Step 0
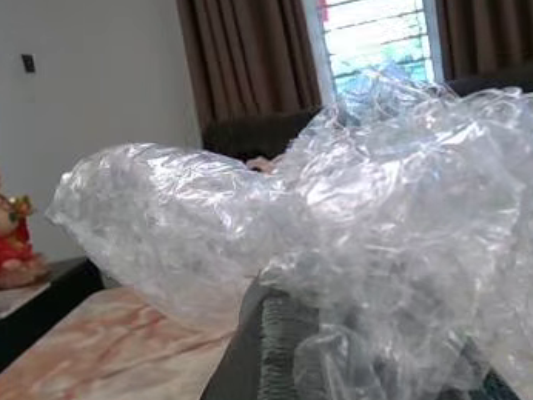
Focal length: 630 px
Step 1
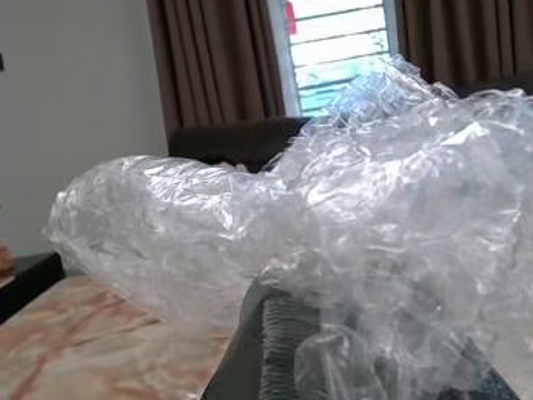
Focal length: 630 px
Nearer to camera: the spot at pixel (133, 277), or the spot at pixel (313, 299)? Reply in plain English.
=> Between the spot at pixel (133, 277) and the spot at pixel (313, 299), the one more in the foreground is the spot at pixel (313, 299).
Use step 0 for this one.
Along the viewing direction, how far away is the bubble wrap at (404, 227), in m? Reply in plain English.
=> Looking through the camera, the bubble wrap at (404, 227) is about 0.080 metres away.
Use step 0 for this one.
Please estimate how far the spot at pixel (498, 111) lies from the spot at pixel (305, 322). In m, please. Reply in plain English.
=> From the spot at pixel (498, 111) to the spot at pixel (305, 322) it is 0.053 metres.
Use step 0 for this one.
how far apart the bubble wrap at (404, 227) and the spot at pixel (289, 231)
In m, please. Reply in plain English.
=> The bubble wrap at (404, 227) and the spot at pixel (289, 231) sit about 0.016 metres from each other.
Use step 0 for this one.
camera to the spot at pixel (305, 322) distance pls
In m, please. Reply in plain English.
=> By my estimate, the spot at pixel (305, 322) is 0.069 metres from the camera.
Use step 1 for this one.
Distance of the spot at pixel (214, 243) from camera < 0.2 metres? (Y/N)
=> Y
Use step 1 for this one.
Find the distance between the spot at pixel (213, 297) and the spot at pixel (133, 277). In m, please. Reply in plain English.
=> The vector from the spot at pixel (213, 297) to the spot at pixel (133, 277) has a length of 0.021 metres.
